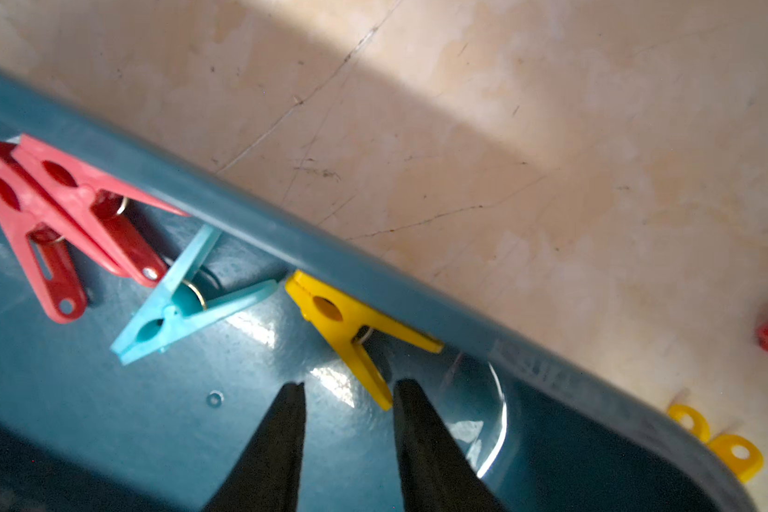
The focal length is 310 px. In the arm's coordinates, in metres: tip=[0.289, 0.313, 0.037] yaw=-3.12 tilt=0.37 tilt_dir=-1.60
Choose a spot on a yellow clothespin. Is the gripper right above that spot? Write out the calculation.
Yellow clothespin: pixel (351, 326)
Spot straight below the gripper: (344, 365)
Gap right in the image ~ 0.001 m
Gap up in the image ~ 0.018 m
Image right, in the arm's axes = (cos(yaw), sin(yaw)) = (cos(-3.12), sin(-3.12)) = (-1.000, -0.022)
Image up, in the arm's axes = (-sin(yaw), cos(yaw)) = (0.022, -1.000)
Move = gap right * image right + gap up * image up = 0.001 * (-1.000, -0.022) + 0.018 * (0.022, -1.000) = (-0.001, -0.018) m
New position = tip + move = (0.289, 0.313) + (-0.001, -0.018) = (0.288, 0.295) m
Distance to move = sqrt((-0.001)**2 + (-0.018)**2) = 0.018 m
Lined up (within 0.02 m)? 0.018 < 0.02, so yes
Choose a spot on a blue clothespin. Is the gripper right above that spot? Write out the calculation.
Blue clothespin: pixel (182, 301)
Spot straight below the gripper: (344, 365)
Gap right in the image ~ -0.056 m
Gap up in the image ~ 0.025 m
Image right, in the arm's axes = (cos(yaw), sin(yaw)) = (cos(-3.12), sin(-3.12)) = (-1.000, -0.022)
Image up, in the arm's axes = (-sin(yaw), cos(yaw)) = (0.022, -1.000)
Move = gap right * image right + gap up * image up = -0.056 * (-1.000, -0.022) + 0.025 * (0.022, -1.000) = (0.057, -0.024) m
New position = tip + move = (0.289, 0.313) + (0.057, -0.024) = (0.346, 0.289) m
Distance to move = sqrt(0.057**2 + (-0.024)**2) = 0.062 m
Lined up (within 0.02 m)? 0.062 >= 0.02, so no
